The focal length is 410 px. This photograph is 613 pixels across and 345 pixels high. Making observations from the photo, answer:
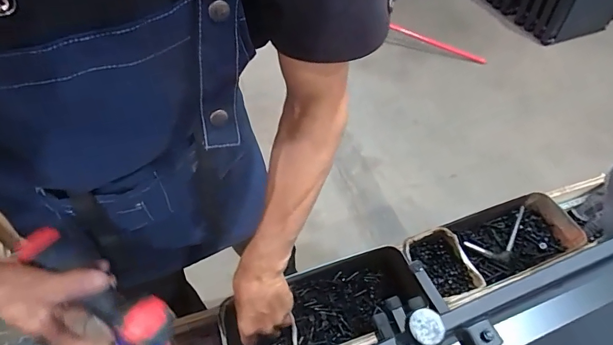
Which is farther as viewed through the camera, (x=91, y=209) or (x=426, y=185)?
(x=426, y=185)

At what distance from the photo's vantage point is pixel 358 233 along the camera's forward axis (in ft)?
4.741

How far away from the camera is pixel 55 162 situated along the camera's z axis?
342 mm

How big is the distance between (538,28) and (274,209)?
2.207 meters

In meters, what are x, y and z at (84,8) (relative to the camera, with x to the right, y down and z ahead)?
(-0.123, -0.091, 0.228)

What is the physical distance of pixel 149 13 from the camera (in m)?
0.248

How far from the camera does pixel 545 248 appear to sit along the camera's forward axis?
0.762 meters

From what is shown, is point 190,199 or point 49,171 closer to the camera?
point 49,171

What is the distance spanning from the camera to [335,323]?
664 mm

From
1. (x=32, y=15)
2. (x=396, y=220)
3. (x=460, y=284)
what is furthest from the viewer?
(x=396, y=220)

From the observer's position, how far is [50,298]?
1.479 ft

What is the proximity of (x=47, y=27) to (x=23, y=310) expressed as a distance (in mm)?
347

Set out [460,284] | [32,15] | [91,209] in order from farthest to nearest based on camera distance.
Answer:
[460,284]
[91,209]
[32,15]

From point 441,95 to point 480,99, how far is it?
0.200 m

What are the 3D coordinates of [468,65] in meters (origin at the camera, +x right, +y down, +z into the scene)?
(0.825, -0.542, 2.086)

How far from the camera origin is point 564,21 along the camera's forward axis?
201.7cm

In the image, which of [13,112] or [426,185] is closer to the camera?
[13,112]

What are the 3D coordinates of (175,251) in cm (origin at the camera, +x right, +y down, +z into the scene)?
(-21.0, 12.7, 66.0)

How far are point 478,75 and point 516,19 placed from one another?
462 mm

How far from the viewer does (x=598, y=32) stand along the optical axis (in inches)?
87.88

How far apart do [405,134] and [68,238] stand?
1479 mm

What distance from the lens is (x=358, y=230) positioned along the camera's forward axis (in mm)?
1455

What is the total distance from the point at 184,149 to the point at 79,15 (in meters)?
0.251
